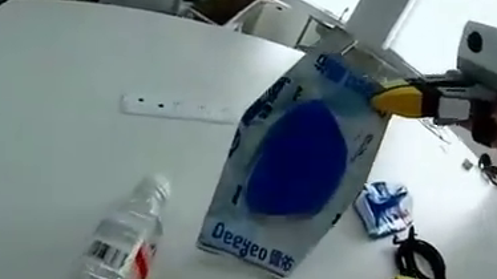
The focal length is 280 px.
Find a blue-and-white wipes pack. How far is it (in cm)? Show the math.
Position in the image: (307, 141)
Edge pixels: (237, 126), (366, 178)
Apparent size = √((366 − 237)² + (178 − 126)²) = 139 px
Real size ≈ 13.4 cm
Depth = focal length × real size / apparent size = 280 × 13.4 / 139 = 27.0 cm
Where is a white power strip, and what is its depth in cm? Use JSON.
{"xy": [132, 102], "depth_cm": 37.5}
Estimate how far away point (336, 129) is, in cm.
25.5
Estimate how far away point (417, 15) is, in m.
2.316
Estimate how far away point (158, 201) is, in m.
0.229
